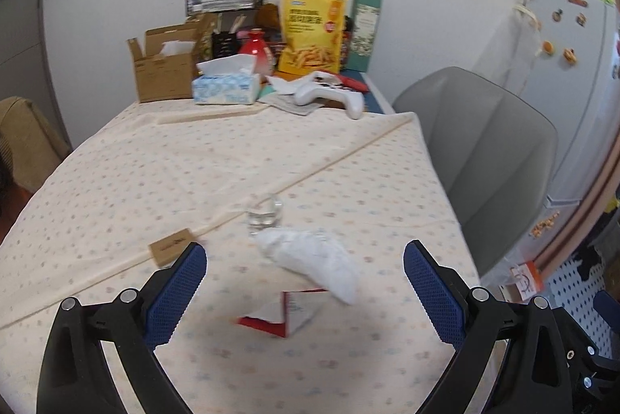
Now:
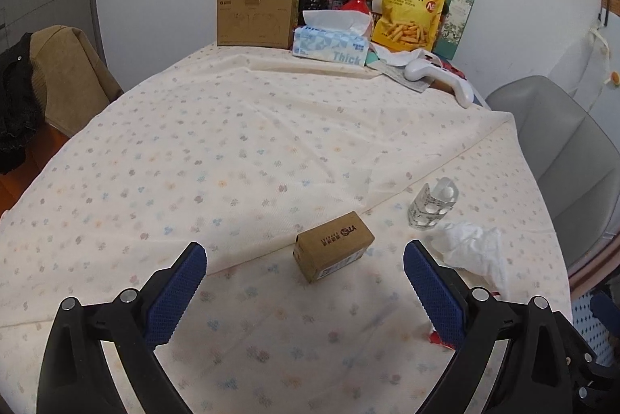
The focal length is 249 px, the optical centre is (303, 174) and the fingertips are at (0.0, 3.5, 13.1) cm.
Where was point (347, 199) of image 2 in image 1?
[198, 221]
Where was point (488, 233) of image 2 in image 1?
[309, 236]
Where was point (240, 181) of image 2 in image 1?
[134, 216]
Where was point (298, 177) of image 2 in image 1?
[171, 208]
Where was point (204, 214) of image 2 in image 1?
[111, 239]
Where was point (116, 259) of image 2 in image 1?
[64, 273]
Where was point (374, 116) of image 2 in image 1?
[242, 150]
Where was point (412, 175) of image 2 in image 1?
[258, 195]
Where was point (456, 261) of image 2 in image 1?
[281, 263]
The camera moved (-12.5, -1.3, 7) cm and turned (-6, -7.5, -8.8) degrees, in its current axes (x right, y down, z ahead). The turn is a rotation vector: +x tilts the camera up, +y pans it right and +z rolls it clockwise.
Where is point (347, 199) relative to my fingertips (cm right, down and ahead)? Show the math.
In image 1: (198, 221)
Lens distortion: too large to triangulate
Estimated depth ≈ 20.7 cm
Right of the camera = (x - centre x) · depth / focal length = (347 - 303) · 20.7 / 249 = 3.7 cm
Down from the camera = (y - centre y) · depth / focal length = (199 - 174) · 20.7 / 249 = 2.1 cm
From the fingertips = (right, down, depth) - fingertips = (3.7, 2.1, 20.7) - (0.0, 3.5, 13.1) = (3.7, -1.4, 7.6) cm
If I closed now, would that point be between the fingertips? no
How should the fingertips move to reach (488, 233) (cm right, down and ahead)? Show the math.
In image 1: (309, 236)
Lens distortion: too large to triangulate
Estimated depth ≈ 14.5 cm
Right of the camera ≈ 13.9 cm
Down from the camera ≈ 4.4 cm
From the fingertips = (right, down, depth) - fingertips = (13.9, 4.4, 14.5) - (0.0, 3.5, 13.1) = (13.9, 0.9, 1.4) cm
If I closed now, would that point be between the fingertips? no
